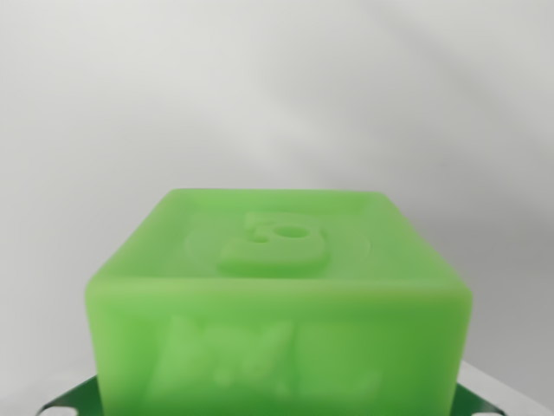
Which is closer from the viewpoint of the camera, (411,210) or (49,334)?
(411,210)

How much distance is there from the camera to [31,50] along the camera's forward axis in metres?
0.217

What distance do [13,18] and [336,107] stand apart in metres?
0.163

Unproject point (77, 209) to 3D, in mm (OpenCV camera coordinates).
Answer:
(-112, 0, 239)

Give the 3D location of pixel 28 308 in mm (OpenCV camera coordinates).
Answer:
(-148, 57, 256)

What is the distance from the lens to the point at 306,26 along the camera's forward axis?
21.4cm

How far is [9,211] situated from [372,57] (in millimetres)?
208

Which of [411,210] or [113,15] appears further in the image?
[411,210]

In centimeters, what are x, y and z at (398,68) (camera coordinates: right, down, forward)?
(5.7, -7.0, 21.9)

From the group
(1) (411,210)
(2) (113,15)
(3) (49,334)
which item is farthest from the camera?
(3) (49,334)

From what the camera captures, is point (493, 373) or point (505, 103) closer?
point (505, 103)

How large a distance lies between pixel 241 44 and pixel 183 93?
38 millimetres

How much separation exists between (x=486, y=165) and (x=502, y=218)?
0.032 m

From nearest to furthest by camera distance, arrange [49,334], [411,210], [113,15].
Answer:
[113,15]
[411,210]
[49,334]

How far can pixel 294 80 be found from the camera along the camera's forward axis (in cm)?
22.1

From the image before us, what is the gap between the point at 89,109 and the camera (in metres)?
0.225

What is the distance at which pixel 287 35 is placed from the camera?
0.215 metres

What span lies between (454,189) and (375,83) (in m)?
0.071

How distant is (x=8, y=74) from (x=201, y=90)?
9.6cm

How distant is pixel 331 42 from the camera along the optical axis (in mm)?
216

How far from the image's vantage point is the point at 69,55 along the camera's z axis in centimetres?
21.7

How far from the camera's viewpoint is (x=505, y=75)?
22.0cm

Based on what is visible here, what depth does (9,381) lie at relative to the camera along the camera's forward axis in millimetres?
270
